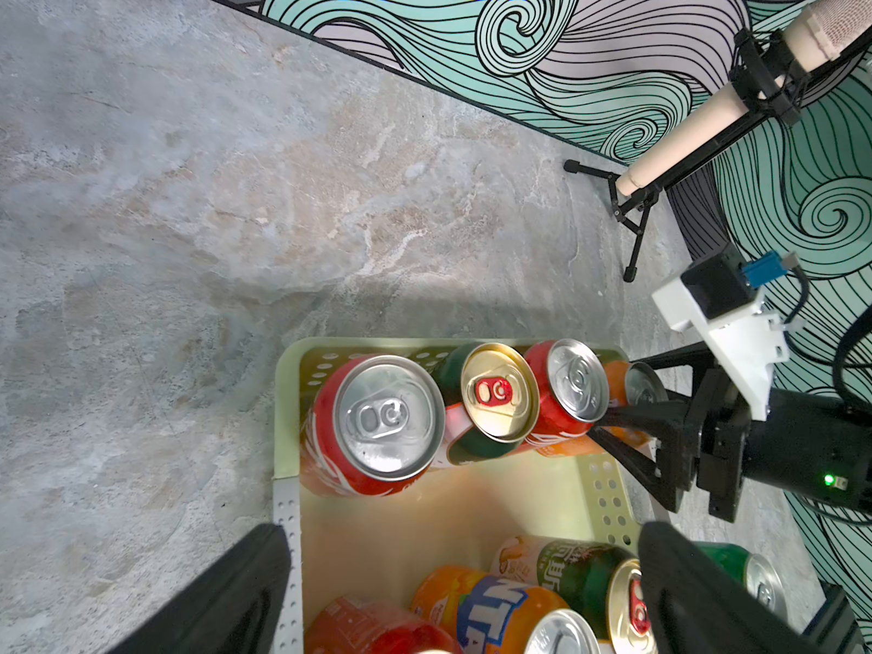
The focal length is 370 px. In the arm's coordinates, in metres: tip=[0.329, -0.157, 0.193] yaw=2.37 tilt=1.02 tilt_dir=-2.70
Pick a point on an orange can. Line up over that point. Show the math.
Orange can: pixel (499, 616)
Where the gripper would land: (321, 532)
Gap right in the image ≈ 0.070 m
Gap up in the image ≈ -0.033 m
Image right, in the arm's axes = (cos(yaw), sin(yaw)) = (cos(2.37), sin(2.37)) = (-0.717, 0.697)
Image up, in the arm's axes = (-sin(yaw), cos(yaw)) = (-0.697, -0.717)
Move = gap right * image right + gap up * image up = 0.070 * (-0.717, 0.697) + (-0.033) * (-0.697, -0.717) = (-0.027, 0.072) m
Goal = tip + move = (0.329, -0.157) + (-0.027, 0.072) = (0.302, -0.085) m
Distance to move = sqrt((-0.027)^2 + 0.072^2) = 0.077 m
Lined up before the move (within 0.02 m)? 0.077 >= 0.02, so no
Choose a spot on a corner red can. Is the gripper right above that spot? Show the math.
Corner red can: pixel (372, 430)
Where the gripper would land: (321, 532)
Gap right in the image ≈ -0.007 m (measured in the arm's xy plane; from this camera angle, the point appears right of the landing spot)
Gap up in the image ≈ 0.040 m
Image right, in the arm's axes = (cos(yaw), sin(yaw)) = (cos(2.37), sin(2.37)) = (-0.717, 0.697)
Image up, in the arm's axes = (-sin(yaw), cos(yaw)) = (-0.697, -0.717)
Move = gap right * image right + gap up * image up = -0.007 * (-0.717, 0.697) + 0.040 * (-0.697, -0.717) = (-0.023, -0.034) m
Goal = tip + move = (0.329, -0.157) + (-0.023, -0.034) = (0.306, -0.191) m
Distance to move = sqrt((-0.023)^2 + (-0.034)^2) = 0.041 m
Lined up (within 0.02 m)? 0.041 >= 0.02, so no
